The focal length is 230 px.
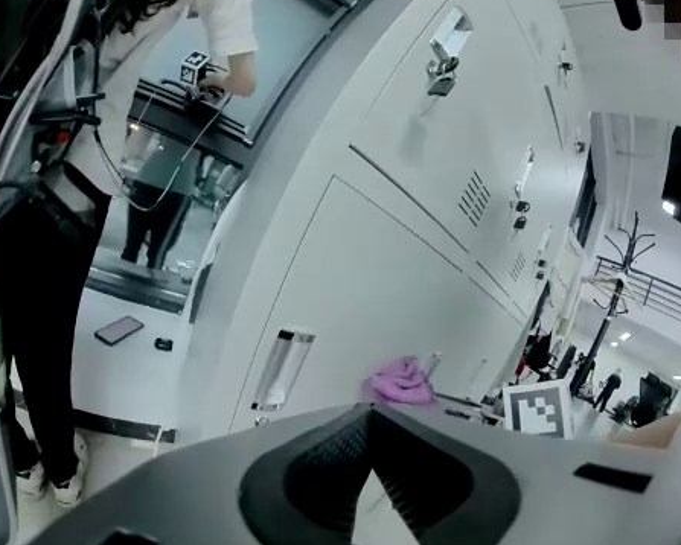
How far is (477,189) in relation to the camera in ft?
0.963

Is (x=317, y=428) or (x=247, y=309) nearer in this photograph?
(x=317, y=428)

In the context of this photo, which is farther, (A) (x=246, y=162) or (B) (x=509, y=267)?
(A) (x=246, y=162)

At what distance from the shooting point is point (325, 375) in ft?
0.852

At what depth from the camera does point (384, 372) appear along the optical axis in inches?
11.52

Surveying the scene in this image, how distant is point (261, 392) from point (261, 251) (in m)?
0.149

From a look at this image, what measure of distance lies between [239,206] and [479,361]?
67.4 centimetres

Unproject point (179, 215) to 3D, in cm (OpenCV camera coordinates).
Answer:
(-60.3, -21.9, 78.1)

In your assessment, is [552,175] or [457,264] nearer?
[457,264]

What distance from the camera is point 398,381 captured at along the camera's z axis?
0.859ft

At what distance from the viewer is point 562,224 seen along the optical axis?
591 mm

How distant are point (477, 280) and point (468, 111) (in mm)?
275

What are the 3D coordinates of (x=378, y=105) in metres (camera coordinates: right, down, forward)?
(0.032, -0.158, 0.191)

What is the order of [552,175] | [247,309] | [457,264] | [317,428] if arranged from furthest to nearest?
[552,175]
[457,264]
[247,309]
[317,428]

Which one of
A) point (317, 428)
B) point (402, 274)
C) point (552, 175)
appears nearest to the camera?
point (317, 428)

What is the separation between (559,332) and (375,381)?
1.862m

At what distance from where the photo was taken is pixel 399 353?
1.046 ft

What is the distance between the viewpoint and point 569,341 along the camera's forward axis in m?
3.812

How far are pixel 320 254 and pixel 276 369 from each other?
0.413 ft

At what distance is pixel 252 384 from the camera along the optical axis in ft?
0.706

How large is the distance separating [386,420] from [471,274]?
1.118ft

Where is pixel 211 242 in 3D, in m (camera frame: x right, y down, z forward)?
(-0.294, -0.070, 0.498)

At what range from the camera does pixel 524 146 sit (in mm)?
329
